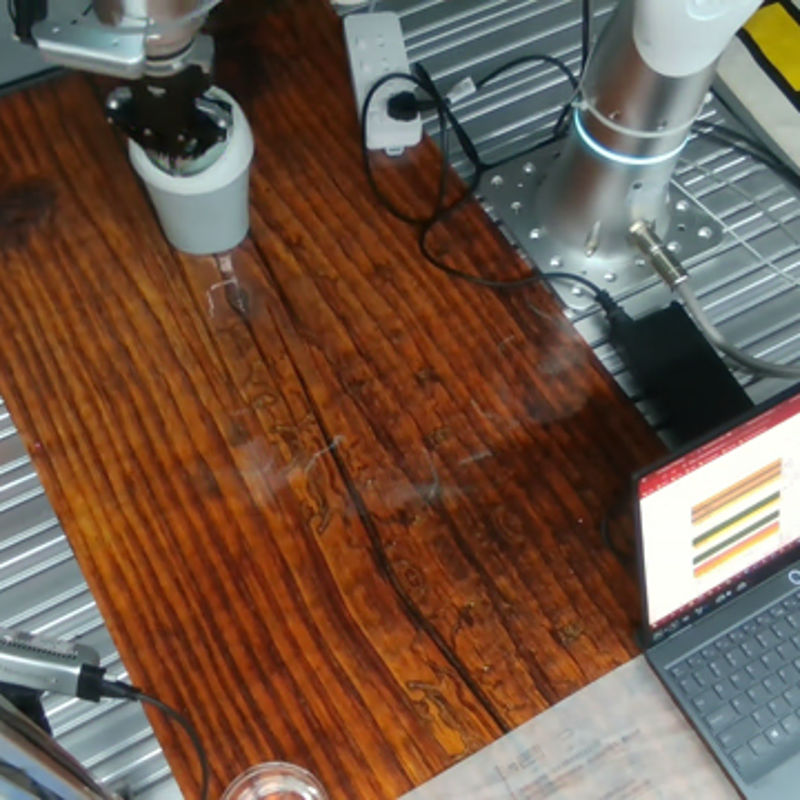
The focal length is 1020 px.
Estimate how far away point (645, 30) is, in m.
0.927
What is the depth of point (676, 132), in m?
1.055
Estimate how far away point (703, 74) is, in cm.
98.6
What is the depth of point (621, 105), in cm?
102.3
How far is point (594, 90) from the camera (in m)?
1.043
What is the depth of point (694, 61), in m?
0.960
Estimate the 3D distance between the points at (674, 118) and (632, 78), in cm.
7.2
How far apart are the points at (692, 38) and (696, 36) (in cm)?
0.4
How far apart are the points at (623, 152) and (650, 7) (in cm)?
19.5
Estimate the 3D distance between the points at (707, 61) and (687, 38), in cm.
5.0
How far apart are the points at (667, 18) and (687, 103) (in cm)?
12.9
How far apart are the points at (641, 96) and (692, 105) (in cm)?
6.2
